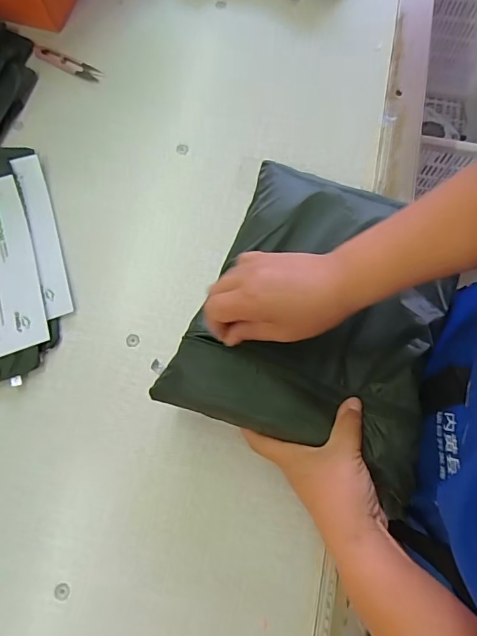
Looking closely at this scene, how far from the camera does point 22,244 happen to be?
0.503m

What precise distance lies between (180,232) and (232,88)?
0.211 meters

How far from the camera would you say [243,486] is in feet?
1.432

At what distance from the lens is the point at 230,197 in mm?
519

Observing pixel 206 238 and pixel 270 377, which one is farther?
pixel 206 238

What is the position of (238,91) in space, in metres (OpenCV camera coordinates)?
(0.000, -0.297, 0.548)

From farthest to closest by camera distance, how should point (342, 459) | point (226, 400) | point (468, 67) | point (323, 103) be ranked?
point (468, 67)
point (323, 103)
point (226, 400)
point (342, 459)

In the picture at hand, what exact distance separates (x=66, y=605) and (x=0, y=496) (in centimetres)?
12.4

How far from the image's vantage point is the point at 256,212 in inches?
18.13

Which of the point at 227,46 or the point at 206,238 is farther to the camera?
the point at 227,46

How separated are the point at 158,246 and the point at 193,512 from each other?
29.0cm

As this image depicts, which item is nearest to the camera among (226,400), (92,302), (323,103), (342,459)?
(342,459)

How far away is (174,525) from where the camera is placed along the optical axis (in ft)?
1.407

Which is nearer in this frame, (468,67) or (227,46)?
(227,46)

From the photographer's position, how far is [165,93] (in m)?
0.549

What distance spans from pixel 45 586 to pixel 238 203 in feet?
1.465

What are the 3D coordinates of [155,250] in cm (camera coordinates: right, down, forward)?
(-9.8, -8.1, 50.6)

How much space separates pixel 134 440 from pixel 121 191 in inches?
11.61

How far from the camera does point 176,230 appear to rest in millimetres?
512

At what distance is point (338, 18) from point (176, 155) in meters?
0.308

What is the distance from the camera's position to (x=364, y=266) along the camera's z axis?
32.7cm

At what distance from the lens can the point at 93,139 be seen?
54.8cm

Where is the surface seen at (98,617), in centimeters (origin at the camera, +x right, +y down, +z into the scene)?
(-13.2, 28.0, 41.9)
